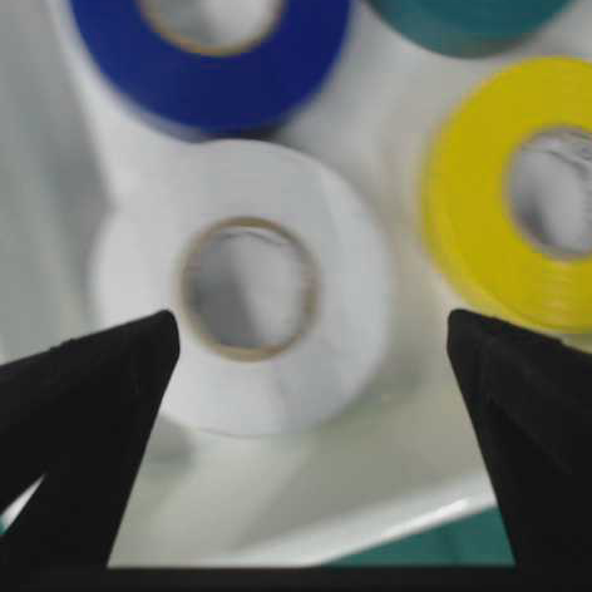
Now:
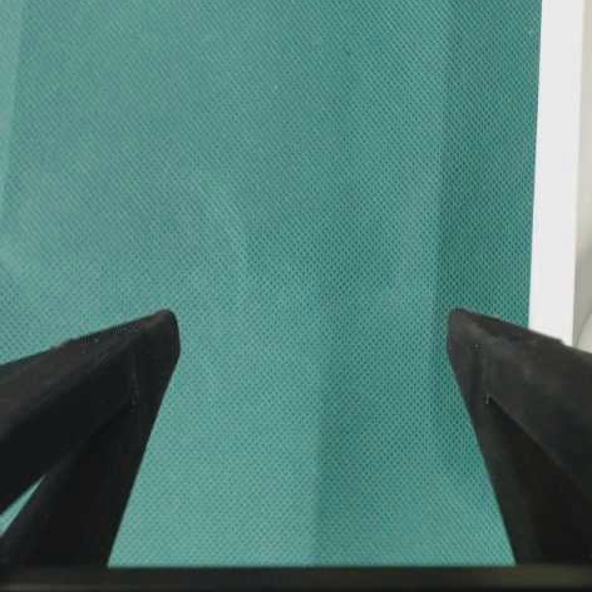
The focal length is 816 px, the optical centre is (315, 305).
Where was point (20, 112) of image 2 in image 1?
out of view
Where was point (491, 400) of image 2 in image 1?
on the gripper
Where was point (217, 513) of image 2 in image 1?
out of view
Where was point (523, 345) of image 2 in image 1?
on the gripper
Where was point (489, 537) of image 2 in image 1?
hidden
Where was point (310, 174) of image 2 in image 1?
out of view
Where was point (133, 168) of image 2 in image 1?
out of view
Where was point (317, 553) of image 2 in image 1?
out of view
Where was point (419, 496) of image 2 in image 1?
out of view
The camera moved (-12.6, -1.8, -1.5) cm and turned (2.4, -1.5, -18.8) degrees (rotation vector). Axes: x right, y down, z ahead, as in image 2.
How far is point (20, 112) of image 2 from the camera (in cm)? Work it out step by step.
In image 1: out of view, so can't triangulate
Estimated depth ≈ 22.3 cm
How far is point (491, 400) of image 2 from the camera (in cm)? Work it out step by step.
In image 1: it moves with the camera, so can't triangulate
Estimated depth ≈ 13.3 cm
